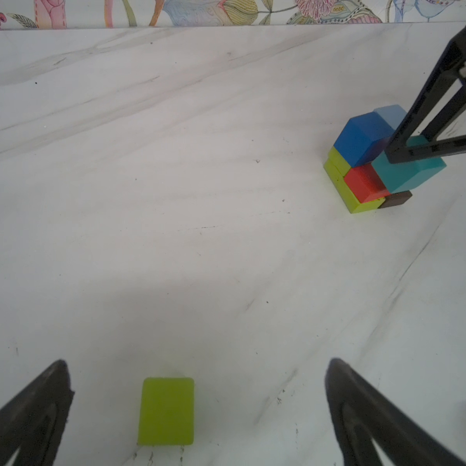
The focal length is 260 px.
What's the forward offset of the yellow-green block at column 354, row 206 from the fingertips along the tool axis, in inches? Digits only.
6.7

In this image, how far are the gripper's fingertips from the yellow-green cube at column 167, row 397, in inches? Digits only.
2.8

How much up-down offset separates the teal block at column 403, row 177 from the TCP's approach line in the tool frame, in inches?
up: 0.9

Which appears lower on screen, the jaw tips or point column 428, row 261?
the jaw tips

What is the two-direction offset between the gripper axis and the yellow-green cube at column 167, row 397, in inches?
left: 0.7 and down: 2.4

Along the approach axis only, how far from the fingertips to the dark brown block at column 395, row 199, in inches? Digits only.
6.8

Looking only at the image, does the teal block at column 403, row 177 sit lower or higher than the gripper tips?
higher

